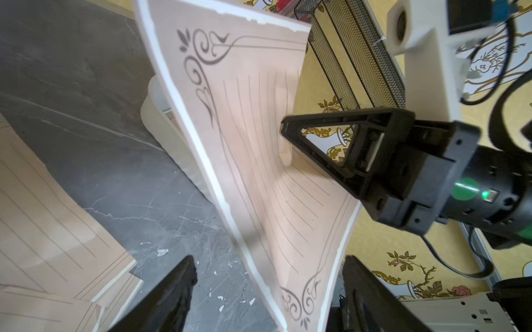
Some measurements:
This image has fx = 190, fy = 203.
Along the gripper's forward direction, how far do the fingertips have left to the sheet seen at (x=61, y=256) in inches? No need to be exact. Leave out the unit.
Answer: 2
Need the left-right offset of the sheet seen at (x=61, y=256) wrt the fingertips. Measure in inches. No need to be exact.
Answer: left 8
